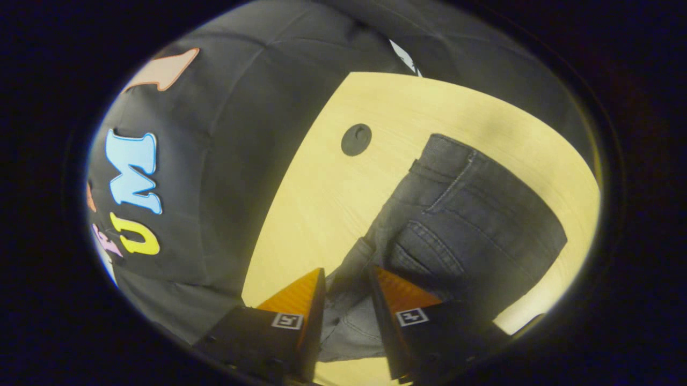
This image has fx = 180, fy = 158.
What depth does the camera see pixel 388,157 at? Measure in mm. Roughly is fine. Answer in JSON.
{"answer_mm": 185}
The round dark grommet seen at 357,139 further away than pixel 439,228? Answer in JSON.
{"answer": true}
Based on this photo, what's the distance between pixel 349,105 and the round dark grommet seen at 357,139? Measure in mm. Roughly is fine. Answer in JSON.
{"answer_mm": 86}
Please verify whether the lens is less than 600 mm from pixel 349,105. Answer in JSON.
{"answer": true}
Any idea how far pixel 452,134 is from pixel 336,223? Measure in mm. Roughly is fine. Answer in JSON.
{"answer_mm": 186}
